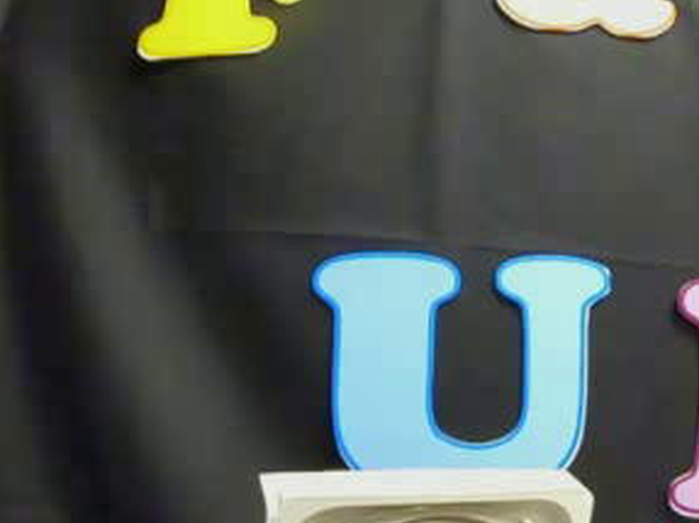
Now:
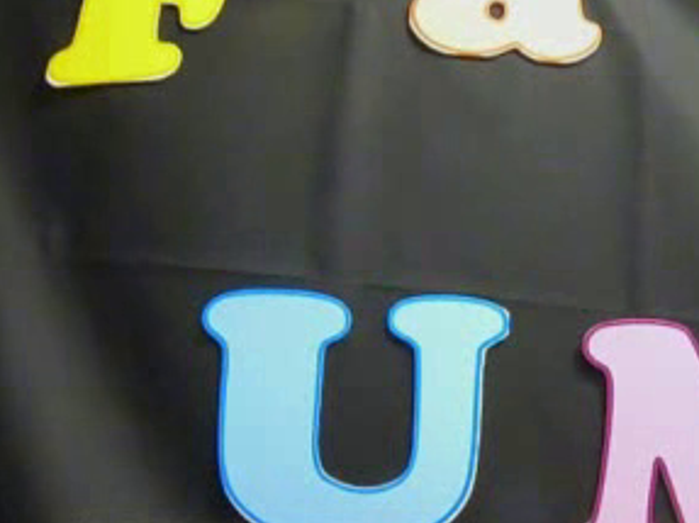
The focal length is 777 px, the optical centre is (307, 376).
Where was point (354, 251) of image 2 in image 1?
[458, 215]
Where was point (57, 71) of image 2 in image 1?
[149, 45]
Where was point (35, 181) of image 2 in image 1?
[130, 152]
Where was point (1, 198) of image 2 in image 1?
[96, 170]
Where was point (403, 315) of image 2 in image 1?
[509, 274]
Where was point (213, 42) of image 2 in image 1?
[305, 16]
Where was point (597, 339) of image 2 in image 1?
[692, 295]
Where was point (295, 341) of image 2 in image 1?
[407, 302]
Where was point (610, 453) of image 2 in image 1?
out of view
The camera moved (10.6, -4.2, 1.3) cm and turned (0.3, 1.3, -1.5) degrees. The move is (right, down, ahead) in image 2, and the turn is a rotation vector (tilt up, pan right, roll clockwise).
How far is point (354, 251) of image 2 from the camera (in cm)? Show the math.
In image 1: (458, 215)
Lens distortion: too large to triangulate
Depth ≈ 83.0 cm
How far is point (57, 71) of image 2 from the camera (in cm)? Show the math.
In image 1: (149, 45)
Lens distortion: too large to triangulate
Depth ≈ 89.9 cm
